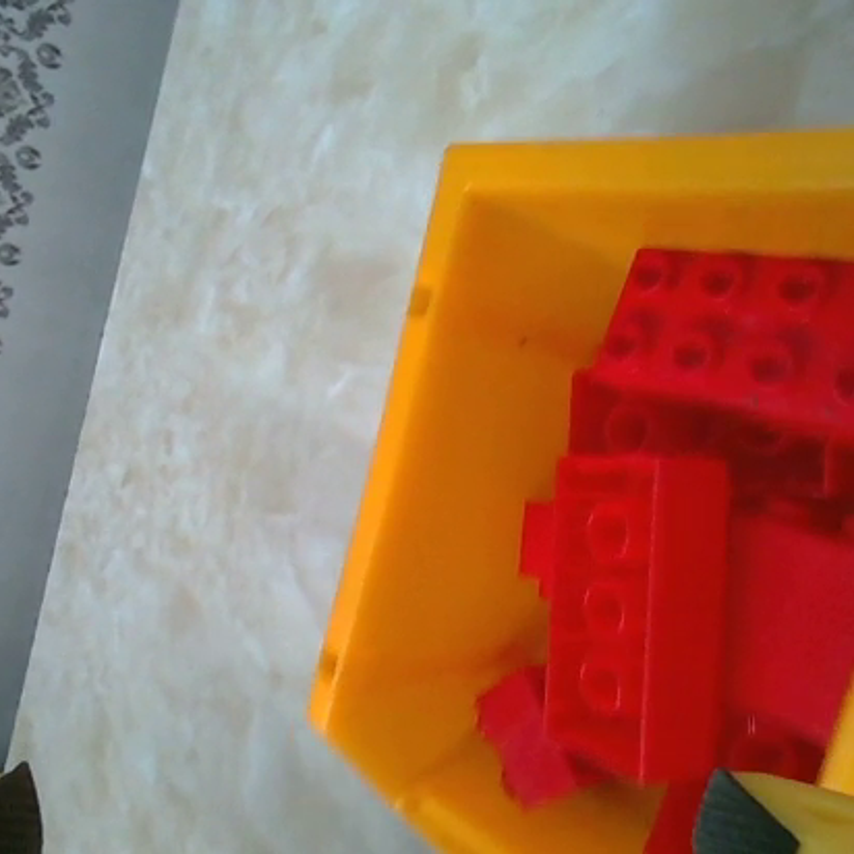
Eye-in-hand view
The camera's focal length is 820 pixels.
Would moving the gripper ahead by 60 mm carry its fingertips past the orange bin at (537, 226)? Write 1 for yes and 0 for no.
0

Find the red lego at (832, 351) in the image. Is the orange bin at (537, 226) to the right or left of it?
Left.

In the image, which vertical direction moves the gripper away from the orange bin at (537, 226)?
Down.

In which vertical direction within the image would the gripper move toward the red lego at (832, 351)?
Up.

